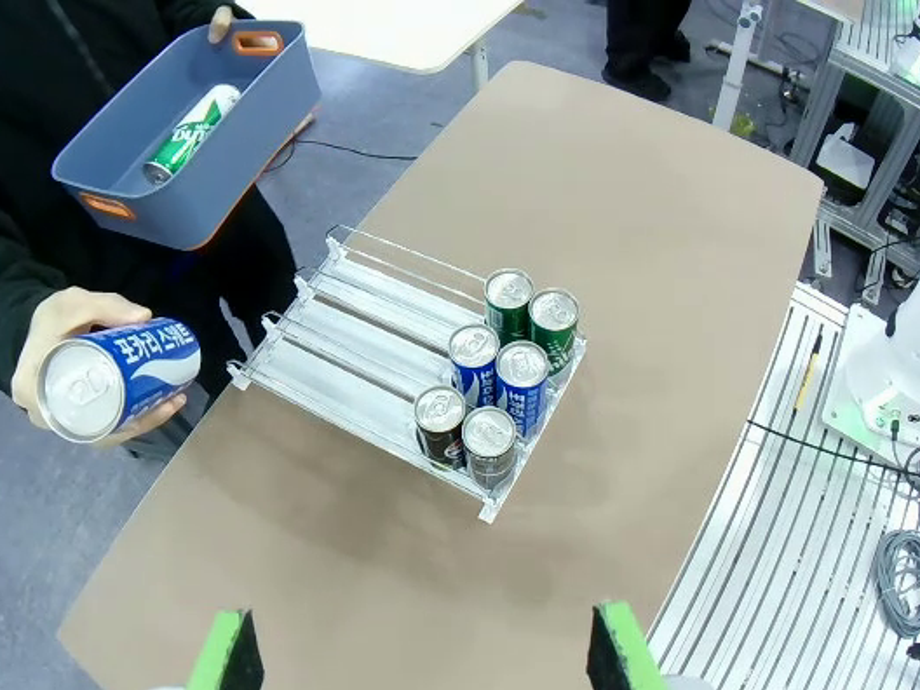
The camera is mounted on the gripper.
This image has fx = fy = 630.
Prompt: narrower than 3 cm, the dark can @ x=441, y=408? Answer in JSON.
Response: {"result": false}

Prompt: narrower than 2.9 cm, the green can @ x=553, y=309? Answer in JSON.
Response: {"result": false}

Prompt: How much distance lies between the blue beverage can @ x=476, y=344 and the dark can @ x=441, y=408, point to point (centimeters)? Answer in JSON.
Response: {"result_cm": 7.3}

